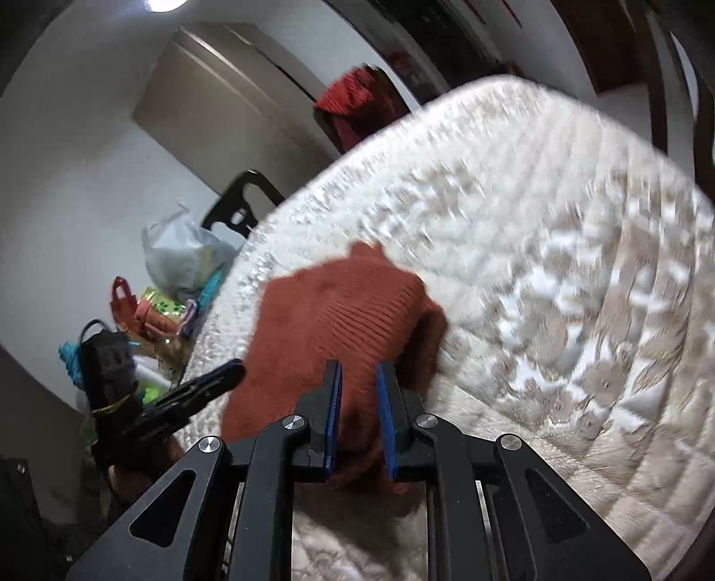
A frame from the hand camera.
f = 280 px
Query: How far is the point at (222,141) from where the picture was taken? Use a full sentence.
Result: The distance from the camera to the point at (222,141) comes out to 106.1 cm.
Query: Which has the lower depth value, the point at (402,72) or the point at (514,439)? Use a full sentence.
Result: In the comparison between the point at (402,72) and the point at (514,439), the closer to the camera is the point at (514,439).
Query: Is the point at (350,281) nearer the camera than the point at (362,193), or is it the reverse? Use a full sentence.
Result: Looking at the point at (350,281) and the point at (362,193), what sits nearer the lens is the point at (350,281).
